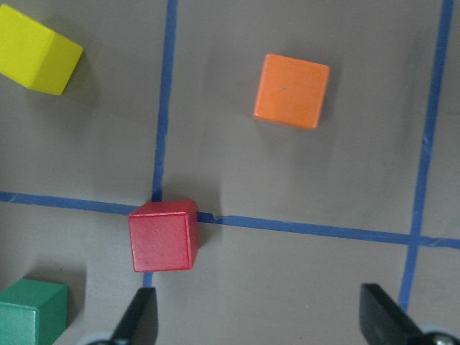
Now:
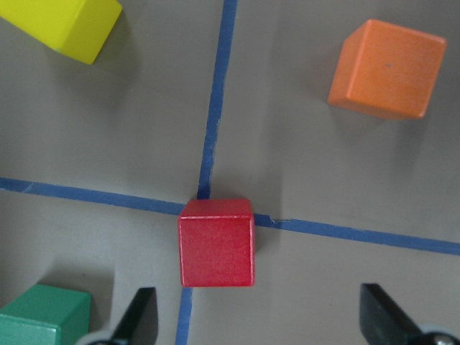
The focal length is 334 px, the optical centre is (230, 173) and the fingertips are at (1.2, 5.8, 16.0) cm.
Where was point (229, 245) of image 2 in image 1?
[171, 237]
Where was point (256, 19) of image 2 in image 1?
[191, 54]
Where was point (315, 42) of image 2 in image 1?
[239, 70]
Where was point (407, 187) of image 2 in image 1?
[324, 185]
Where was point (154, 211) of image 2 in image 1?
[117, 213]
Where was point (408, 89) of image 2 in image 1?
[301, 107]
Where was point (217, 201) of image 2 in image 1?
[166, 202]
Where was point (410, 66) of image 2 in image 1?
[301, 89]
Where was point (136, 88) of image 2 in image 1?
[97, 113]
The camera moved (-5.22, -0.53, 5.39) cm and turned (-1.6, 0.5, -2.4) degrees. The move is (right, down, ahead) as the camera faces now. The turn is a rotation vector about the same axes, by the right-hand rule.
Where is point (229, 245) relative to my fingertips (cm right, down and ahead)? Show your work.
In image 1: (171, 237)
Lens distortion: small
Without the rotation = (171, 237) rotated by (1.6, -0.5, 2.4) degrees = (166, 225)
Parallax in x = 166 - 229 = -63 px
Pixels from centre = 166 - 230 = -64 px
Depth = (focal length * move right - pixels from centre * move ahead) / parallax = (334 * (-5.22) - (-64) * 5.39) / (-63) = (-1743.48 - (-344.96)) / (-63) = -1398.52 / (-63) = 22.2 cm
Right of the camera = (x - centre x) * depth / focal length = (229 - 230) * 22.2 / 334 = -0.1 cm
Down from the camera = (y - centre y) * depth / focal length = (245 - 173) * 22.2 / 334 = 4.8 cm
Offset = (right, down, depth) - fingertips = (-0.1, 4.8, 22.2) - (1.2, 5.8, 16.0) = (-1.3, -1.0, 6.2) cm
Between the fingers? no
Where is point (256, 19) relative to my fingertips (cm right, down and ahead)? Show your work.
In image 1: (191, 54)
Lens distortion: small
Without the rotation = (191, 54) rotated by (1.6, -0.5, 2.4) degrees = (193, 42)
Parallax in x = 193 - 256 = -63 px
Pixels from centre = 193 - 230 = -37 px
Depth = (focal length * move right - pixels from centre * move ahead) / parallax = (334 * (-5.22) - (-37) * 5.39) / (-63) = (-1743.48 - (-199.43)) / (-63) = -1544.05 / (-63) = 24.5 cm
Right of the camera = (x - centre x) * depth / focal length = (256 - 230) * 24.5 / 334 = 1.9 cm
Down from the camera = (y - centre y) * depth / focal length = (19 - 173) * 24.5 / 334 = -11.3 cm
Offset = (right, down, depth) - fingertips = (1.9, -11.3, 24.5) - (1.2, 5.8, 16.0) = (0.7, -17.1, 8.5) cm
Between the fingers? no
